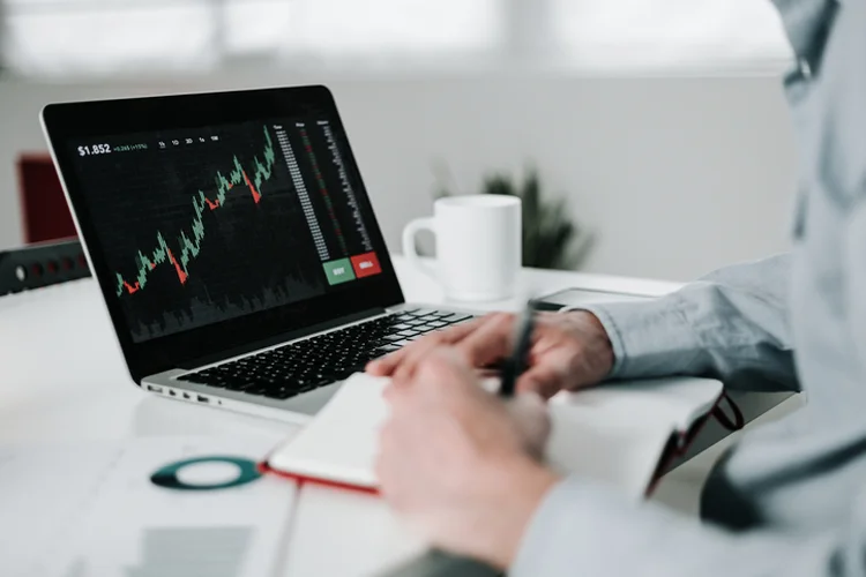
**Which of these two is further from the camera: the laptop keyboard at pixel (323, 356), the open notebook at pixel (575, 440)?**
the laptop keyboard

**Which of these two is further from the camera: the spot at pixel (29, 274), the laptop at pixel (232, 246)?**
the spot at pixel (29, 274)

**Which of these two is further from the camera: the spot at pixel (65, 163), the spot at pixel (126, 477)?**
the spot at pixel (65, 163)

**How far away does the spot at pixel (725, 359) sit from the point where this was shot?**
1.028 m

